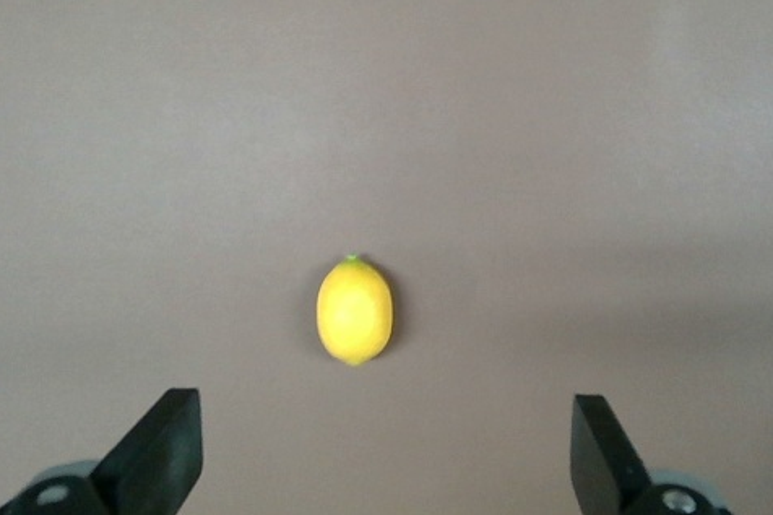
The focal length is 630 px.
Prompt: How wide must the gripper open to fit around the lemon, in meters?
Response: about 0.060 m

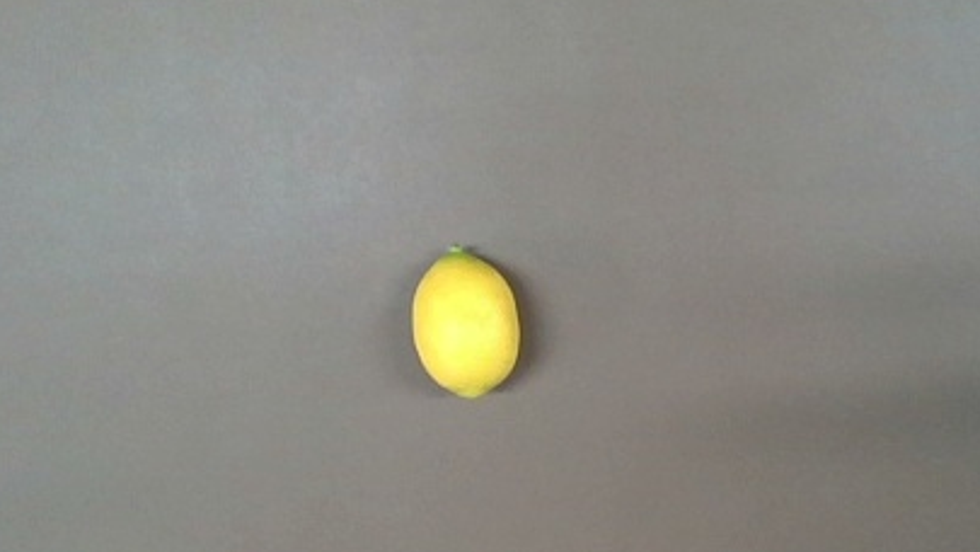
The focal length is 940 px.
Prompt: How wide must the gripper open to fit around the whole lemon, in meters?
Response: about 0.060 m

